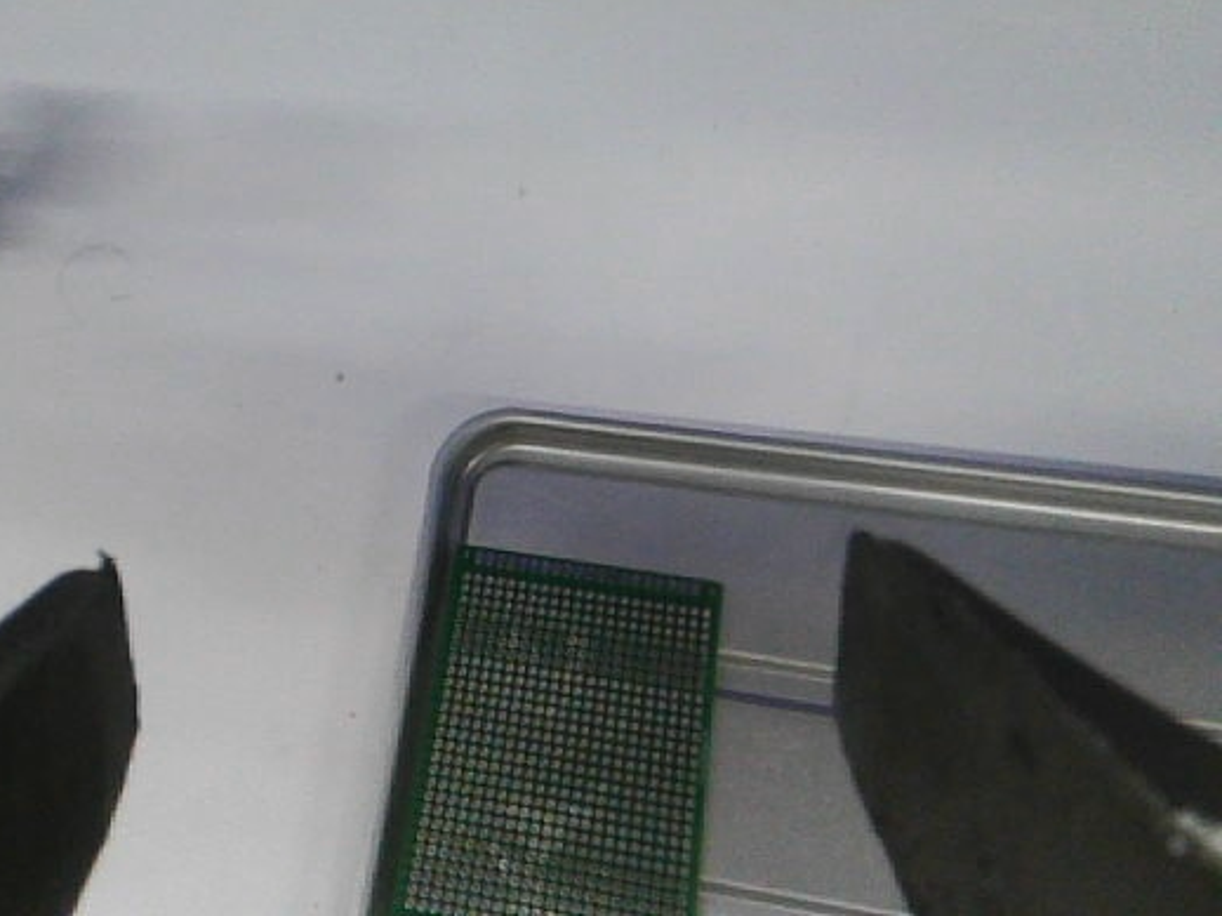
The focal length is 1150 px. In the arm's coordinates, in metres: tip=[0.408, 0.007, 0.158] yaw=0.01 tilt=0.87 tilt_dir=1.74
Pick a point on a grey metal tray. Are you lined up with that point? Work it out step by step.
Grey metal tray: at (1105, 556)
Where the gripper would land, going straight down: (619, 793)
Error right in the image: about 0.105 m
Error up in the image: about 0.042 m
Image right, in the arm's axes = (cos(yaw), sin(yaw)) = (cos(0.01), sin(0.01)) = (1.000, 0.010)
Image up, in the arm's axes = (-sin(yaw), cos(yaw)) = (-0.010, 1.000)
Move = error right * image right + error up * image up = 0.105 * (1.000, 0.010) + 0.042 * (-0.010, 1.000) = (0.105, 0.043) m
New position = tip + move = (0.408, 0.007) + (0.105, 0.043) = (0.513, 0.050) m
Length of the move = sqrt(0.105^2 + 0.043^2) = 0.113 m
Lined up (within 0.02 m)? 0.113 >= 0.02, so no
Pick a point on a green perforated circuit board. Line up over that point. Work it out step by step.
Green perforated circuit board: at (559, 780)
Where the gripper would land, going straight down: (619, 793)
Error right in the image: about -0.012 m
Error up in the image: about 0.003 m
Image right, in the arm's axes = (cos(yaw), sin(yaw)) = (cos(0.01), sin(0.01)) = (1.000, 0.010)
Image up, in the arm's axes = (-sin(yaw), cos(yaw)) = (-0.010, 1.000)
Move = error right * image right + error up * image up = -0.012 * (1.000, 0.010) + 0.003 * (-0.010, 1.000) = (-0.012, 0.003) m
New position = tip + move = (0.408, 0.007) + (-0.012, 0.003) = (0.396, 0.010) m
Length of the move = sqrt((-0.012)^2 + 0.003^2) = 0.012 m
Lined up before the move (within 0.02 m)? 0.012 < 0.02, so yes
